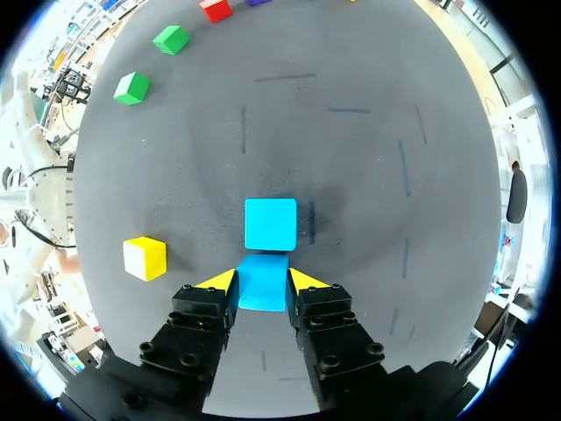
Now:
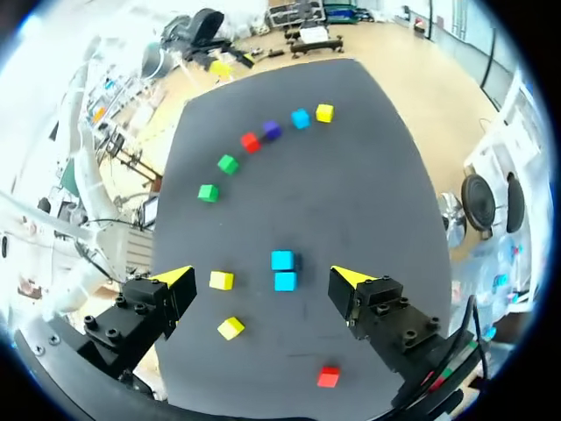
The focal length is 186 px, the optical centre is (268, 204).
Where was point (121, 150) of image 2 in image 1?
[80, 89]
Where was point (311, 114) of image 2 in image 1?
out of view
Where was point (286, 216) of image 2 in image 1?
[276, 110]
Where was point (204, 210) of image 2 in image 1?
[125, 119]
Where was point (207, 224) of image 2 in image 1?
[125, 142]
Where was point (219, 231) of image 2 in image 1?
[141, 153]
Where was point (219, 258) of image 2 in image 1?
[140, 206]
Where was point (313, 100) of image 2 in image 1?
out of view
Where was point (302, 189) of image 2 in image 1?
[313, 65]
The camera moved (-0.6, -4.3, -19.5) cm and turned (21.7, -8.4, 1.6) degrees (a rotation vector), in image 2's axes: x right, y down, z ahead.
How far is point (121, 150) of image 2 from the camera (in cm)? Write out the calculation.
Same point in image 1: (80, 89)
Lens distortion: too large to triangulate
Depth: about 159.4 cm
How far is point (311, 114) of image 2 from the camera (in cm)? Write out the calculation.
Same point in image 1: out of view, so can't triangulate
Depth: about 41.2 cm
